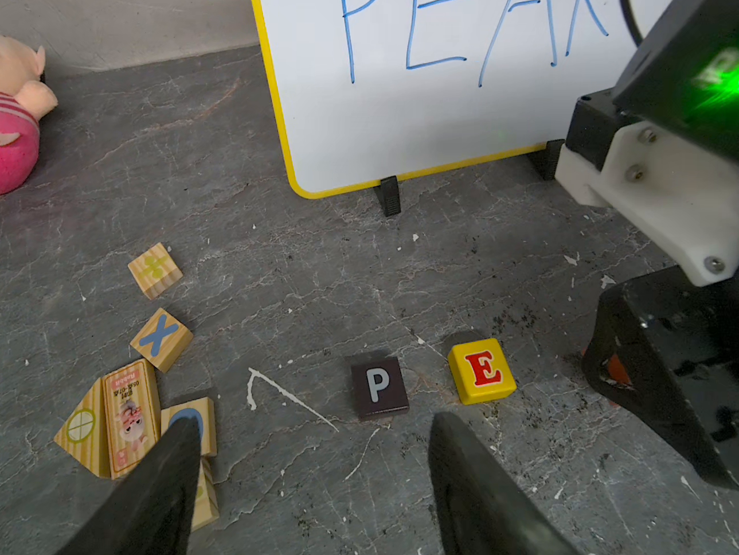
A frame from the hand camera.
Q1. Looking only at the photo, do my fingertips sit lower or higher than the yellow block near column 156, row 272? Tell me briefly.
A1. The fingertips are lower in the photo.

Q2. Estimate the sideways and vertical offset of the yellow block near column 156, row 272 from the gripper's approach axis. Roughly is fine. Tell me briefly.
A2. Shift 5 inches left and 3 inches down.

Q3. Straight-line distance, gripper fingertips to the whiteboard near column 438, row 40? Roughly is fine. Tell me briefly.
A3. Estimated at 10 inches.

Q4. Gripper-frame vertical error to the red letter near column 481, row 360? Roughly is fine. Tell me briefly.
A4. It's 3 inches down in the gripper's frame.

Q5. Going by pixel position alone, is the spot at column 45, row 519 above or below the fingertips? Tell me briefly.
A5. The spot at column 45, row 519 appears below the fingertips in the image.

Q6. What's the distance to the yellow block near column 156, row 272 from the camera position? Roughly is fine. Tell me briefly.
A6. It's about 12 inches away.

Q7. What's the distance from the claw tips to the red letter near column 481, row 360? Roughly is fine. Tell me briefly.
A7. roughly 7 inches

